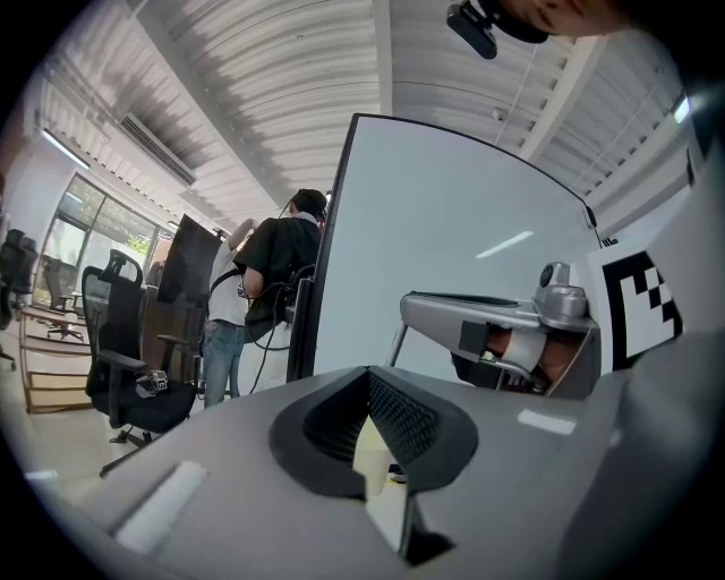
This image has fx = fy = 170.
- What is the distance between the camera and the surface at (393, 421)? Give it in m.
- 0.074 m.
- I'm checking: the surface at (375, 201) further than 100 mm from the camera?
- Yes.
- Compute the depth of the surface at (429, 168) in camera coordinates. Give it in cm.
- 35.1 cm.
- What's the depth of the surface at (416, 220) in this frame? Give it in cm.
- 31.6 cm.
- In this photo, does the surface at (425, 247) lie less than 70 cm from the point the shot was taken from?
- Yes.
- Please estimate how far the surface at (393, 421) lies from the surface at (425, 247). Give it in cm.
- 28.9 cm.
